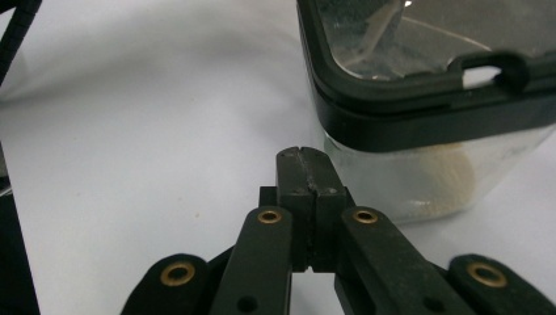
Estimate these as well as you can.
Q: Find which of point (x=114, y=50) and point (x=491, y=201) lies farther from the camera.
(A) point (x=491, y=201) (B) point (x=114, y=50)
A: B
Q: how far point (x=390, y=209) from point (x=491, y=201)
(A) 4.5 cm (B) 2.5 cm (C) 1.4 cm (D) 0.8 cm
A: A
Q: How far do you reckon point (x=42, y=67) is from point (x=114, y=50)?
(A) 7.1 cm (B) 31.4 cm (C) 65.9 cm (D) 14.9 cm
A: A
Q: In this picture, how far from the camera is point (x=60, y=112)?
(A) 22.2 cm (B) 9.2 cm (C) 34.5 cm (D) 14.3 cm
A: A
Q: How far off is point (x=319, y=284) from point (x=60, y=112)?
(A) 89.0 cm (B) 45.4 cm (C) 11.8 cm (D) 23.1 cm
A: D
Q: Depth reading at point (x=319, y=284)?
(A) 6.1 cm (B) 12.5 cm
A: B
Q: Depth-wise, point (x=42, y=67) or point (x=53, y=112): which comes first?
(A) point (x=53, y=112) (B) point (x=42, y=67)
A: A
